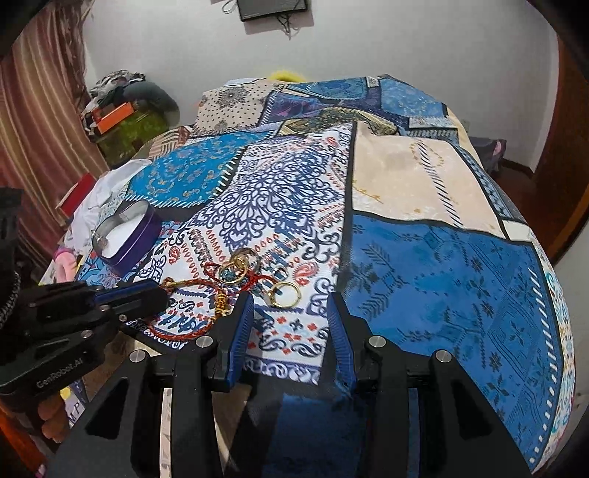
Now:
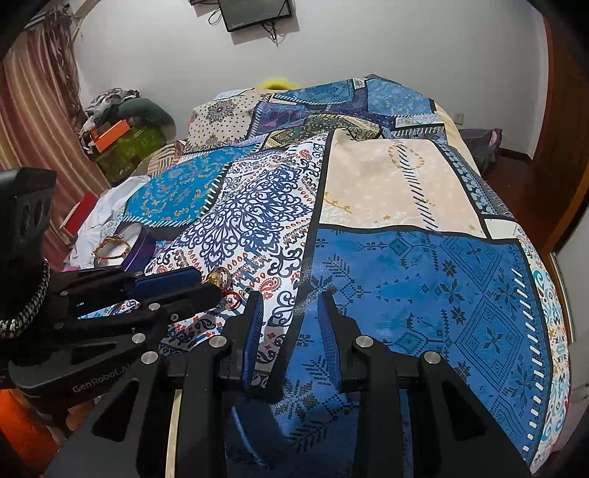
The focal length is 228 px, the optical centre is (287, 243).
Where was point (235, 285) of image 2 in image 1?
[264, 269]
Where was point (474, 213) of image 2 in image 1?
[493, 214]
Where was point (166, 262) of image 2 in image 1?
[180, 242]
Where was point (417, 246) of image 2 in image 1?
[447, 241]
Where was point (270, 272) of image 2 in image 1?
[305, 257]
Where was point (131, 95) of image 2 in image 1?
[137, 78]
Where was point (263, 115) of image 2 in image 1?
[275, 104]
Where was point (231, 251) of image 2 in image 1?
[259, 231]
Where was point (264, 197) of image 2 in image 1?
[293, 179]
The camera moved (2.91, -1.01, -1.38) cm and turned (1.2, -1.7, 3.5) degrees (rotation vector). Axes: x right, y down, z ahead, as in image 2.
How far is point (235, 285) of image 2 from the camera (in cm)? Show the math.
Same point in image 1: (264, 269)
Lens distortion: small
With the camera's turn undone = (264, 269) rotated by (-1.2, 1.7, -3.5) degrees = (273, 275)
Shift in x = 273 − 235 = 38 px
Pixels from centre = 273 − 287 = -14 px
Depth = (focal length × move right − pixels from centre × move ahead) / shift = (228 × 2.91 − (-14) × (-1.38)) / 38 = (663.48 − 19.32) / 38 = 644.16 / 38 = 17.0 cm
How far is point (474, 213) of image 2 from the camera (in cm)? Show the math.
Same point in image 1: (493, 214)
Lens distortion: too large to triangulate
Estimated depth ≈ 17.1 cm
